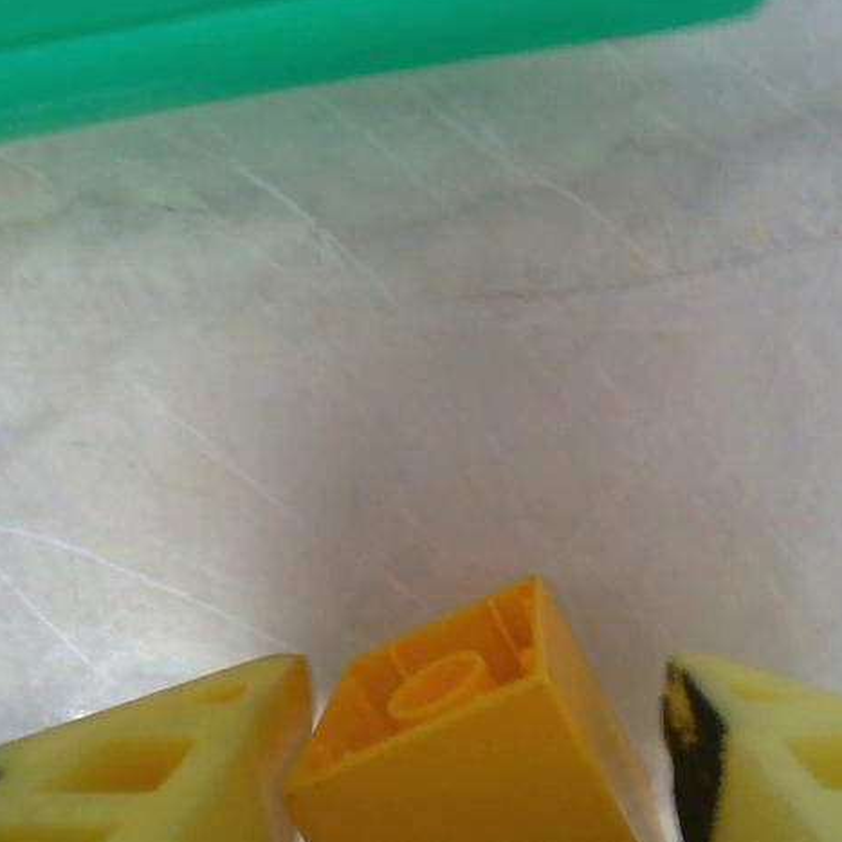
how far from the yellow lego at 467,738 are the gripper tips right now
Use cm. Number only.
2.1
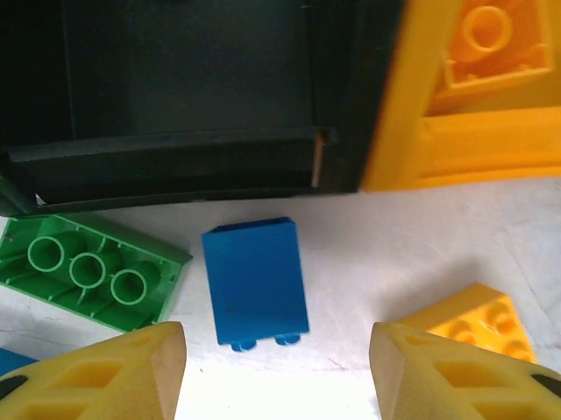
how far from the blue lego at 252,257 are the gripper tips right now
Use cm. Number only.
3.1
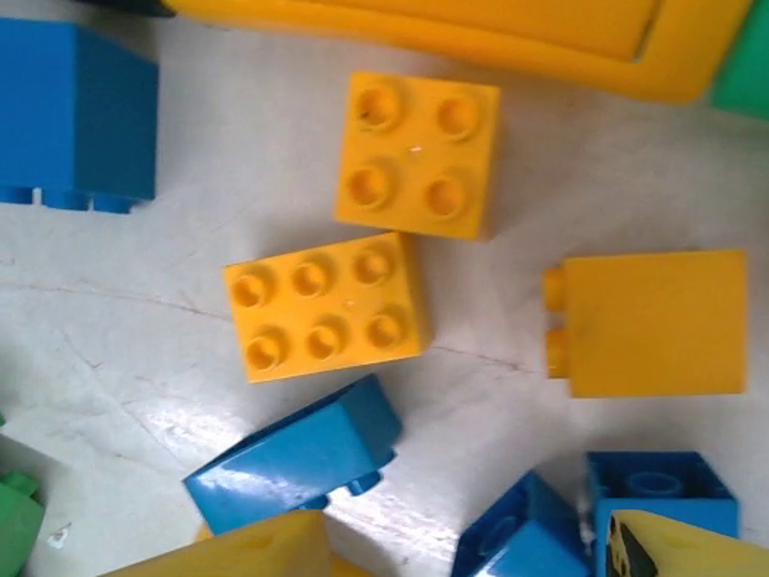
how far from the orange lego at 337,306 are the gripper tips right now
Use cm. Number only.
7.4
